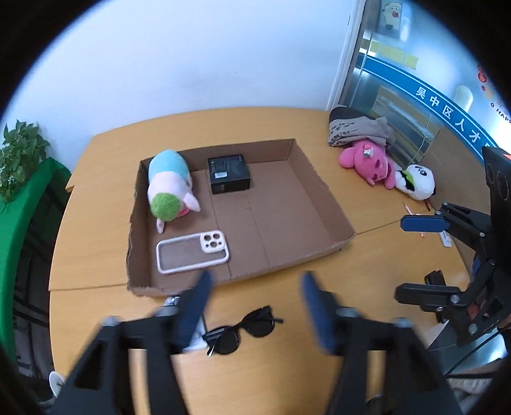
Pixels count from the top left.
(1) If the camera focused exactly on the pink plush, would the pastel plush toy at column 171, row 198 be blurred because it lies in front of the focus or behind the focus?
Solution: In front of the focus
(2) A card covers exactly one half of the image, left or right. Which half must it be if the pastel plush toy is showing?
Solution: Right
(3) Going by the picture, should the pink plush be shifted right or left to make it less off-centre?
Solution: Left
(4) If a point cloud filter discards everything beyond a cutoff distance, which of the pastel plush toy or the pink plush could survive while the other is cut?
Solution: The pastel plush toy
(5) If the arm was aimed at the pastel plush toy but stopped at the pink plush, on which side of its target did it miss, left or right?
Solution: Right
